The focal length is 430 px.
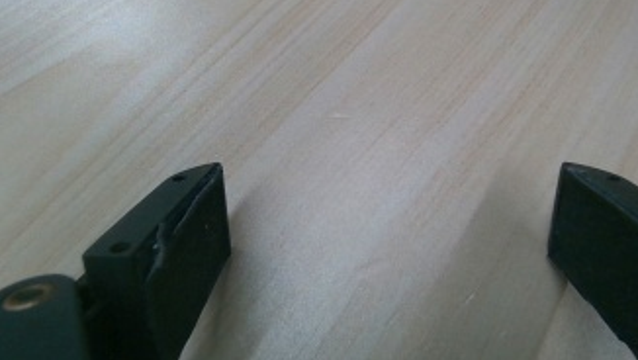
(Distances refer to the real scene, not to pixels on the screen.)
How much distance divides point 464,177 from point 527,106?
3.2 centimetres

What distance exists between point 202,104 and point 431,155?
69mm

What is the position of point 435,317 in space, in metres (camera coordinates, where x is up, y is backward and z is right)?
(-0.032, -0.099, 0.027)

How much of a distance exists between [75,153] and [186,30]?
0.05 metres

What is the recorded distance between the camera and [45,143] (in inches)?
4.96

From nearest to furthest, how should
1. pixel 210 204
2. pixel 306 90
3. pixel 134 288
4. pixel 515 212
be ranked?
1. pixel 134 288
2. pixel 210 204
3. pixel 515 212
4. pixel 306 90

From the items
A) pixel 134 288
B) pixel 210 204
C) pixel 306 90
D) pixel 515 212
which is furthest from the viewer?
pixel 306 90

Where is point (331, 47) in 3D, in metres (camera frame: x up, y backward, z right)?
(0.043, -0.137, 0.004)

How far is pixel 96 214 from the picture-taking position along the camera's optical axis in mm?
116

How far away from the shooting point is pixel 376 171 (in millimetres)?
117

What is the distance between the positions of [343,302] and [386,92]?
63 millimetres

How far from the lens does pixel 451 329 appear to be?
0.322 feet

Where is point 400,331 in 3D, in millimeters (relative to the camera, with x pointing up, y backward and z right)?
(-35, -98, 19)

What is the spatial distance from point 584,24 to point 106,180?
6.23 inches

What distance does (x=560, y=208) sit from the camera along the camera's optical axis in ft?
0.28

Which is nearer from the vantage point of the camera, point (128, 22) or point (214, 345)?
point (214, 345)

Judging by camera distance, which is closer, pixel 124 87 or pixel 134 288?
pixel 134 288

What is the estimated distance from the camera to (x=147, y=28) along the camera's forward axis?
0.14 metres

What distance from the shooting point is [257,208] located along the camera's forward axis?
11.4 centimetres

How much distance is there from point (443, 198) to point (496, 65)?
0.05 meters

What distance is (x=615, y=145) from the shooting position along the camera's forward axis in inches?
4.55

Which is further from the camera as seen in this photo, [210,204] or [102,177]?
[102,177]

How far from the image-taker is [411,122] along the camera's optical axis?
0.12 metres
